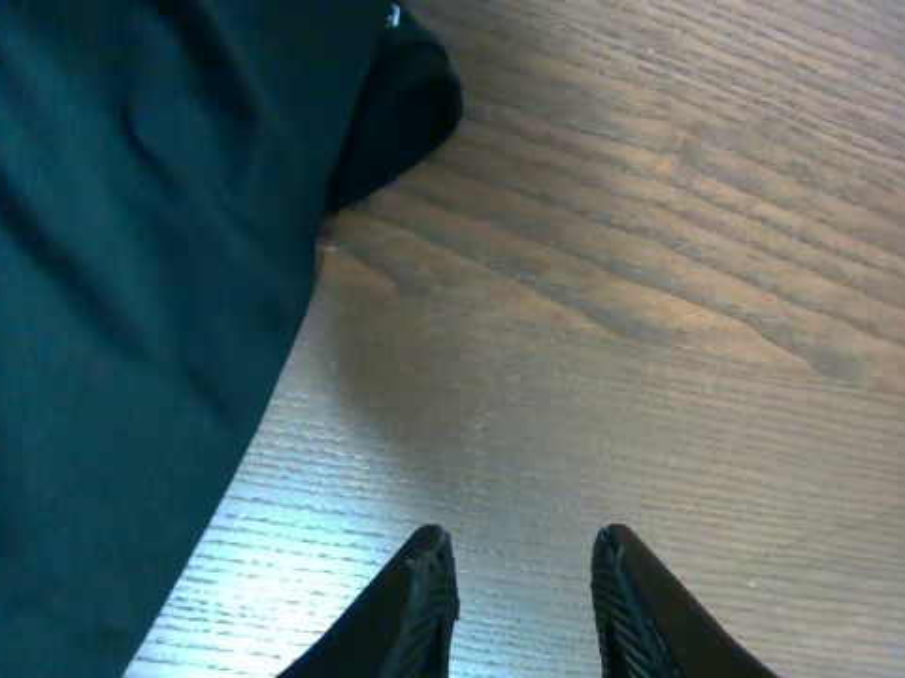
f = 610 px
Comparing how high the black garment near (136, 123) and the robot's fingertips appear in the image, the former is higher.
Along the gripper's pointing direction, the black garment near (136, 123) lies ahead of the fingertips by 98 millimetres.
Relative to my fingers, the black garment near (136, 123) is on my left.
